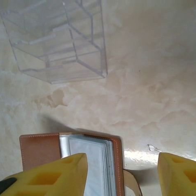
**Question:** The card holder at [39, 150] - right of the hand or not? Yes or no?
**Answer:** No.

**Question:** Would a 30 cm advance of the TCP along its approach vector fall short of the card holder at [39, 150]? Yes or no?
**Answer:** No.

